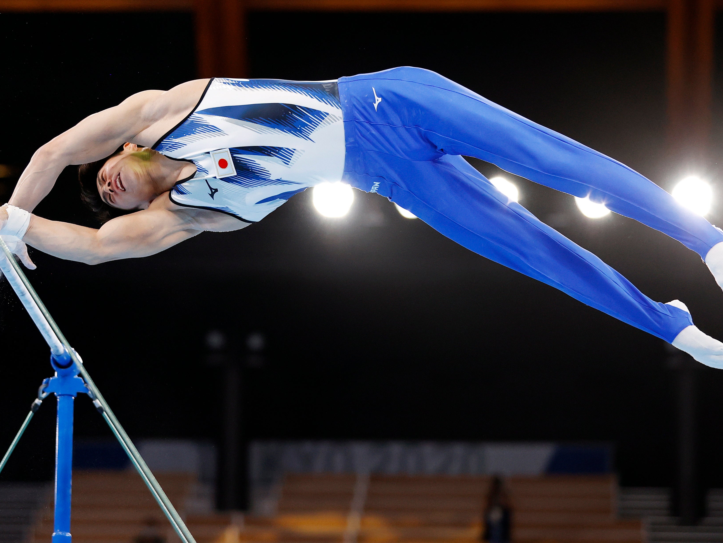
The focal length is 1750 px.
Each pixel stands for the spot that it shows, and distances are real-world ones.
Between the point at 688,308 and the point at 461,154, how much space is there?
1364cm

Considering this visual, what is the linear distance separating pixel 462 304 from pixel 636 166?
358 inches

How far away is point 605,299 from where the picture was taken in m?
5.43

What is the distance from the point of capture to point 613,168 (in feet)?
16.6

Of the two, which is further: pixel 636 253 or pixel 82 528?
pixel 82 528

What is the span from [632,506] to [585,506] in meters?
2.18

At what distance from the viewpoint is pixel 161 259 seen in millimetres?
16777

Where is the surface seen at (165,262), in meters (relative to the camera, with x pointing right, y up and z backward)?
(-1.87, 0.09, -16.65)

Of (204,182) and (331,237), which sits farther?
(331,237)

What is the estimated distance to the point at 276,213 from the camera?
15.3 metres

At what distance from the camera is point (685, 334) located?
533 cm

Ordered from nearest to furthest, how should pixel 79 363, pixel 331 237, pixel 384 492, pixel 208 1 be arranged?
pixel 79 363 → pixel 208 1 → pixel 331 237 → pixel 384 492

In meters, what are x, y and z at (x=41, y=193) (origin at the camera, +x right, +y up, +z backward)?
(-0.90, 0.22, -4.92)

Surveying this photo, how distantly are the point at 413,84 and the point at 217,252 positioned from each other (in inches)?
461

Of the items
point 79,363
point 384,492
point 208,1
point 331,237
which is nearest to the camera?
point 79,363

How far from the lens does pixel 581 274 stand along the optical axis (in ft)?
17.9

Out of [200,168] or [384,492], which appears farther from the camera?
[384,492]

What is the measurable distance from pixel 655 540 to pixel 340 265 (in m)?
5.27

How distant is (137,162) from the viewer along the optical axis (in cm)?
540

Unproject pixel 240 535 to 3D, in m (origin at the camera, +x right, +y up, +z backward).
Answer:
(-1.26, -2.75, -18.23)

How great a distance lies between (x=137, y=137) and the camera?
502cm

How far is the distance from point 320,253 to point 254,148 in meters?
12.8

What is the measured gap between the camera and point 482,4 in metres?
13.2
